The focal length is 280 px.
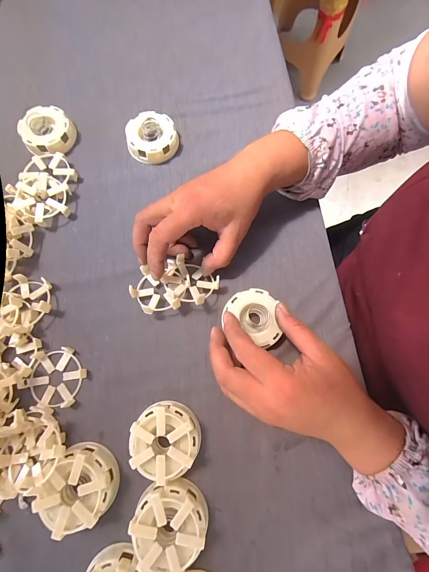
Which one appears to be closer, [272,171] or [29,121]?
[272,171]

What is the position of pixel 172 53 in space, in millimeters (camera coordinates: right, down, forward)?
(-61, -336, 403)

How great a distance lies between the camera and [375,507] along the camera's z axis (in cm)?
24.1

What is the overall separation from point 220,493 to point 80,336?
0.702ft

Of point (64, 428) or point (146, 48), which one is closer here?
point (64, 428)

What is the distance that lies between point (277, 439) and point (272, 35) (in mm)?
550

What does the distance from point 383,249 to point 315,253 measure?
0.09m

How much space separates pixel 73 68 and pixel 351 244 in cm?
48.0

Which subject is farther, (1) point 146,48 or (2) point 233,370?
(1) point 146,48

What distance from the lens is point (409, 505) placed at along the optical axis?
0.22 meters

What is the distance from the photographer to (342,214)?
1.13 meters

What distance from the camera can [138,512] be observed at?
248 mm

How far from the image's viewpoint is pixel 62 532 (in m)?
0.24

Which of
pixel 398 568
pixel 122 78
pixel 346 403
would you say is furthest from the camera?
pixel 122 78

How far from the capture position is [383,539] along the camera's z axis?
259mm

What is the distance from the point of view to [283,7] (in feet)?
3.51

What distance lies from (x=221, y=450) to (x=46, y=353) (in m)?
0.21

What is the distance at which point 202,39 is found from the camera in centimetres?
41.8

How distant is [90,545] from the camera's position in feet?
0.84

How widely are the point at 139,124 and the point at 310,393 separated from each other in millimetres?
368

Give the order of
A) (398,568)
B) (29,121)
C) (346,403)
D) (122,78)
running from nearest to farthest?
(346,403), (398,568), (29,121), (122,78)

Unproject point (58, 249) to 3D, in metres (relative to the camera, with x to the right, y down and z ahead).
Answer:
(-0.187, -0.043, 0.333)

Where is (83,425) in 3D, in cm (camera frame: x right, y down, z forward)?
(-13.3, 14.2, 28.4)
